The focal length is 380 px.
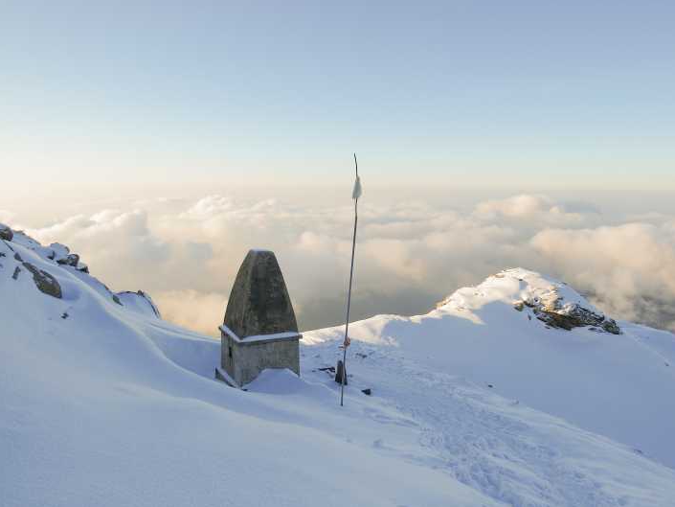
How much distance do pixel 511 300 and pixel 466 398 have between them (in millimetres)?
20585

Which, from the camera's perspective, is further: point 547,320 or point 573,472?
point 547,320

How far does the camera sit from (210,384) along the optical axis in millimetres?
10801

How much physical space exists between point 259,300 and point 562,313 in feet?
96.5

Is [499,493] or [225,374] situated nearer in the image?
[499,493]

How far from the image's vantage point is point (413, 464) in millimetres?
8853

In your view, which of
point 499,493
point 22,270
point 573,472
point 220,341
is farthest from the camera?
point 220,341

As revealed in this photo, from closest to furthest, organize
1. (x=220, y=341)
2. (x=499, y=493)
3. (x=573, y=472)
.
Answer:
1. (x=499, y=493)
2. (x=573, y=472)
3. (x=220, y=341)

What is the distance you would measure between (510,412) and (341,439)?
10.8 m

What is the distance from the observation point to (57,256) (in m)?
21.9

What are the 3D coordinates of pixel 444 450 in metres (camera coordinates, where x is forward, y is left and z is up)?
(10.84, -3.03, -5.59)

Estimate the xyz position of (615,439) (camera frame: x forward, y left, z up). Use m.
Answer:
(20.14, -14.54, -9.75)

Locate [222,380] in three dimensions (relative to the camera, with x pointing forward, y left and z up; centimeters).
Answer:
(1451, 438, -485)

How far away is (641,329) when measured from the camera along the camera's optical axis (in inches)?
1567

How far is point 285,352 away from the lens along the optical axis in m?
14.0

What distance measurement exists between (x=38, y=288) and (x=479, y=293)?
116 feet

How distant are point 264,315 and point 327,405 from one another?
374 centimetres

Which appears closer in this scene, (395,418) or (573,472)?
(573,472)

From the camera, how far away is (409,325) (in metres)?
31.6

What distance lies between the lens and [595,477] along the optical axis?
10.7m

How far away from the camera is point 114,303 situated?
737 inches

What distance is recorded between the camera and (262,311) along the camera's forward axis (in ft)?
44.5

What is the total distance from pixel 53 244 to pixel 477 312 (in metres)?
32.3
